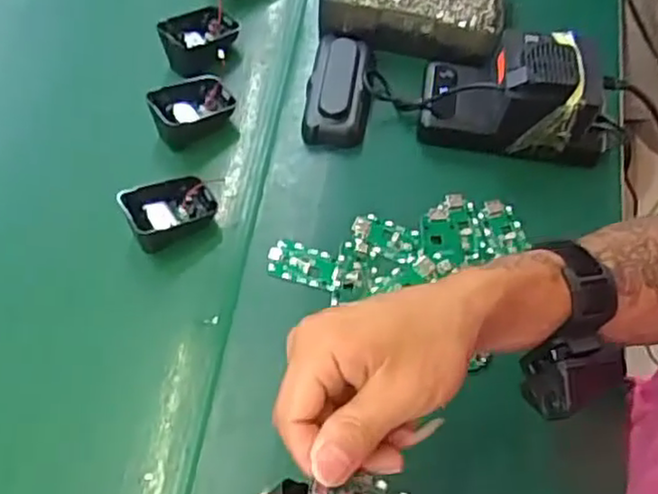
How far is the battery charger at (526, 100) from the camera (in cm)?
55.4
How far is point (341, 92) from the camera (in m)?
0.57
